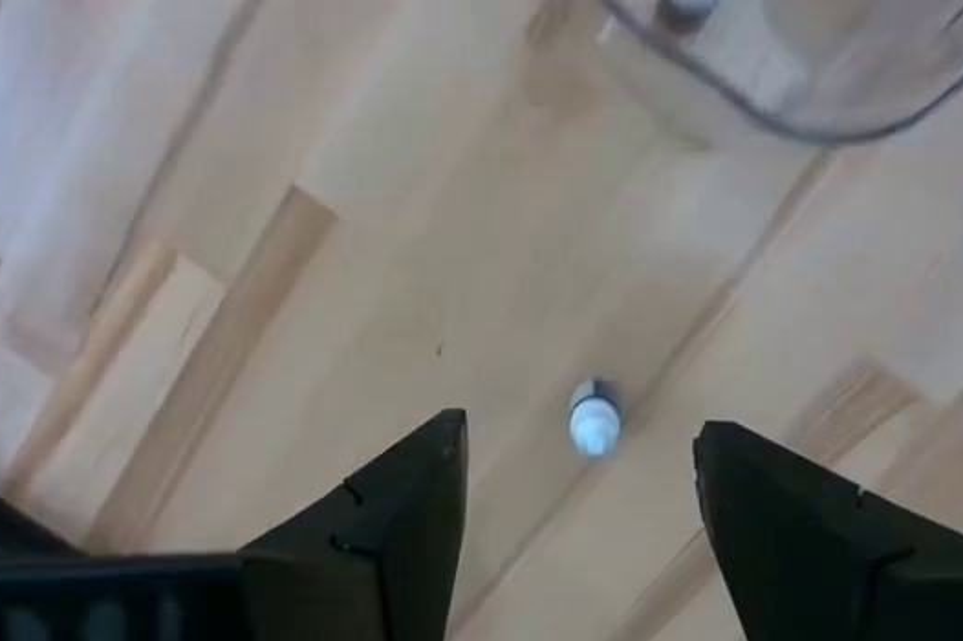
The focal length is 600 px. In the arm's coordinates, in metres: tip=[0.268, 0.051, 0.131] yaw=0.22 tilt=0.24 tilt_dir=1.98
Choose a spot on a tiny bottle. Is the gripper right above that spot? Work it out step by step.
Tiny bottle: at (595, 416)
Going straight down, the gripper lands at: (575, 347)
Offset right in the picture ≈ 0.008 m
Offset up in the picture ≈ -0.023 m
Picture right, in the arm's axes = (cos(yaw), sin(yaw)) = (cos(0.22), sin(0.22)) = (0.976, 0.218)
Picture up, in the arm's axes = (-sin(yaw), cos(yaw)) = (-0.218, 0.976)
Move = offset right * picture right + offset up * picture up = 0.008 * (0.976, 0.218) + (-0.023) * (-0.218, 0.976) = (0.013, -0.021) m
New position = tip + move = (0.268, 0.051) + (0.013, -0.021) = (0.281, 0.030) m
Length of the move = sqrt(0.013^2 + (-0.021)^2) = 0.025 m
Lined up (within 0.02 m)? 0.025 >= 0.02, so no
